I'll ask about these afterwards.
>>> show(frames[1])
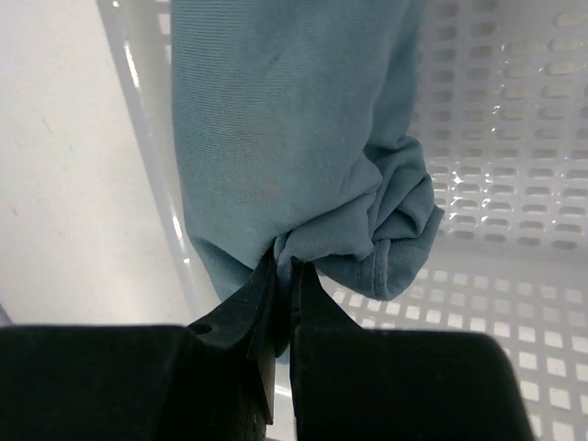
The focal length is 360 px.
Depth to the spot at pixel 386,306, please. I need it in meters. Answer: 0.256
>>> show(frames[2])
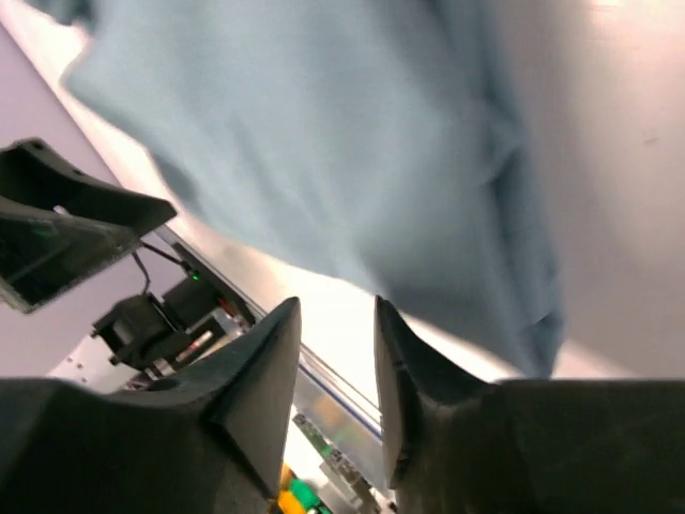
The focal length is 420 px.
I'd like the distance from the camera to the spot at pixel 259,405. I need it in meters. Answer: 0.097
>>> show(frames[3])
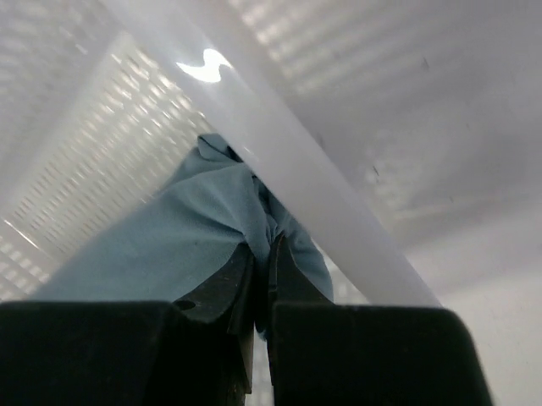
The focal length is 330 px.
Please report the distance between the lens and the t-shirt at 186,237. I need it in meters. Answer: 0.170
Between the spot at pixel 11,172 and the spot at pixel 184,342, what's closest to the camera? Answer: spot at pixel 184,342
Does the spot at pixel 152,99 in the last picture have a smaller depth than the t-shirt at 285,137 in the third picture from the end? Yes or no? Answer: No.
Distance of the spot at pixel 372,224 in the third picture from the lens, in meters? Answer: 0.203
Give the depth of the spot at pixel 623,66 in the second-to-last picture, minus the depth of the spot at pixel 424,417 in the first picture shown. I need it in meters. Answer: 0.040
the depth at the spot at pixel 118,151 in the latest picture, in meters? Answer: 0.223
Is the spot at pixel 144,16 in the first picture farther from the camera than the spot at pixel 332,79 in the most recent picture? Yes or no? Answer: Yes.
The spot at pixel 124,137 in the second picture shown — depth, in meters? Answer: 0.425
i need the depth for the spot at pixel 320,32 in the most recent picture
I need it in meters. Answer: 0.153
